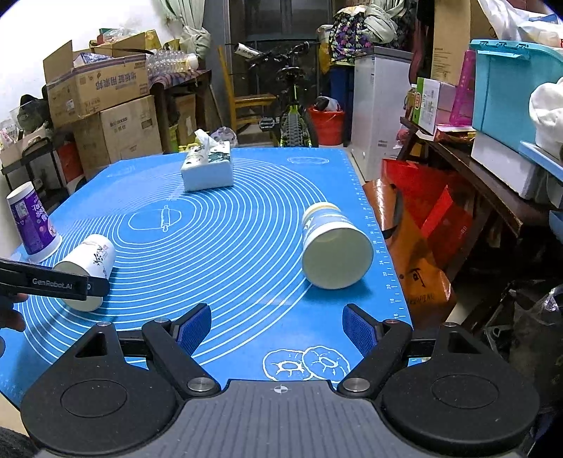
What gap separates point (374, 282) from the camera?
25.9 centimetres

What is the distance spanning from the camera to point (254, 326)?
0.224m

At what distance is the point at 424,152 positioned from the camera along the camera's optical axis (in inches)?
40.91

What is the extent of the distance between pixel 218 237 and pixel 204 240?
0.059 ft

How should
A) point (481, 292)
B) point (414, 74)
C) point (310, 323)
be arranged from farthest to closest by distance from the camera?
point (414, 74)
point (481, 292)
point (310, 323)

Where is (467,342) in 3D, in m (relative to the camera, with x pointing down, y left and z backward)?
(0.032, -0.064, -0.069)

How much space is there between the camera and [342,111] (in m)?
1.911

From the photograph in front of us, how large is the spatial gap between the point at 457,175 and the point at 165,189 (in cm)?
94.1

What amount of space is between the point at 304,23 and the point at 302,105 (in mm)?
2104

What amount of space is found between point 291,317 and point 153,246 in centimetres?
20.9

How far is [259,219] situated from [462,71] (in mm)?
733

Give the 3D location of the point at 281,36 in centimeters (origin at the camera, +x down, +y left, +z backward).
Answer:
(-233.8, -2.0, -222.9)

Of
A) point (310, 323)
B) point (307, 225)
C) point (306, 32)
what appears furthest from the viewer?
point (306, 32)

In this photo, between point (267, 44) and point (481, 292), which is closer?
point (481, 292)

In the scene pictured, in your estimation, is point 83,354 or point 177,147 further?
point 177,147

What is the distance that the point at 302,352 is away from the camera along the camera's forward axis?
0.662 feet

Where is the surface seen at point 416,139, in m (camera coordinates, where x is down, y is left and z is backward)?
(-0.473, -0.599, -0.973)

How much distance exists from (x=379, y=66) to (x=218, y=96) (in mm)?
1359

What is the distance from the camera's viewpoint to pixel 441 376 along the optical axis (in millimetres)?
53

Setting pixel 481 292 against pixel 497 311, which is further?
pixel 481 292

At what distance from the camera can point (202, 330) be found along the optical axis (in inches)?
4.75

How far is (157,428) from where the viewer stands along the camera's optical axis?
40 mm

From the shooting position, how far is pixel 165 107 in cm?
118.2
